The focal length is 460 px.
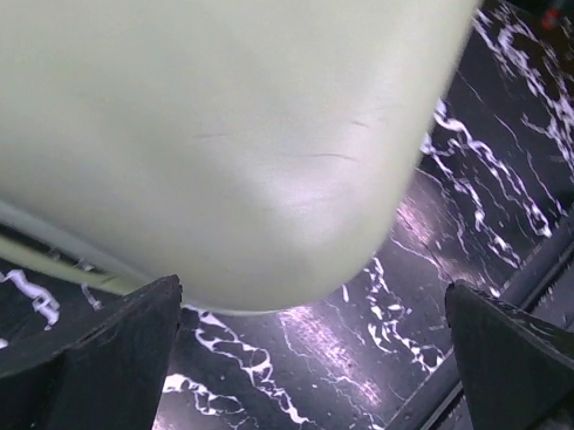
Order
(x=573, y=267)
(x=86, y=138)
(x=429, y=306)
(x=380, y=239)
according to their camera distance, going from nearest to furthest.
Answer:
(x=86, y=138), (x=380, y=239), (x=429, y=306), (x=573, y=267)

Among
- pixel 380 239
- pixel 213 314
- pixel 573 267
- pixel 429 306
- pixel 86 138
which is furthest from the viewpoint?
pixel 573 267

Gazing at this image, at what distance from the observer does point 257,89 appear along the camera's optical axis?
0.200 meters

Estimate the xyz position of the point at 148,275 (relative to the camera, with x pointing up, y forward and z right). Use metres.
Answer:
(-0.028, 0.215, -0.064)

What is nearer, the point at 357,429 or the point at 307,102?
the point at 307,102

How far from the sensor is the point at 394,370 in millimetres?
440

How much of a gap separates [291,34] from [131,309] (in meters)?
0.145

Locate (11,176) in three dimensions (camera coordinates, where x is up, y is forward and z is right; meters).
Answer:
(0.015, 0.186, -0.108)

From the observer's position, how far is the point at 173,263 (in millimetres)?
204

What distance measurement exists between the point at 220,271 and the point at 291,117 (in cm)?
7.5

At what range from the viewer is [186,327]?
0.398m

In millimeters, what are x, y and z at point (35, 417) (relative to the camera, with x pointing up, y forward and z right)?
(-33, 75, -41)

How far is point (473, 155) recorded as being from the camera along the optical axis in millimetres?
501

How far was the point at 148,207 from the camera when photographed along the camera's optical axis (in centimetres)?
19.2

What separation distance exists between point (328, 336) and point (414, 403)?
0.375 feet

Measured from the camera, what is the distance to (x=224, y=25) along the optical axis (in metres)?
0.199

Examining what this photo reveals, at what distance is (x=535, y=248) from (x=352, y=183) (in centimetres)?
39.7

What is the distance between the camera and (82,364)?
0.090 m

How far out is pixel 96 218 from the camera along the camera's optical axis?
7.65 inches

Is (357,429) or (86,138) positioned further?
(357,429)

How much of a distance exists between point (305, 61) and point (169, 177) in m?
0.079

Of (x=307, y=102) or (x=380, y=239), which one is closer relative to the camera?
(x=307, y=102)

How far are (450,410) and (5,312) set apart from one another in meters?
0.415
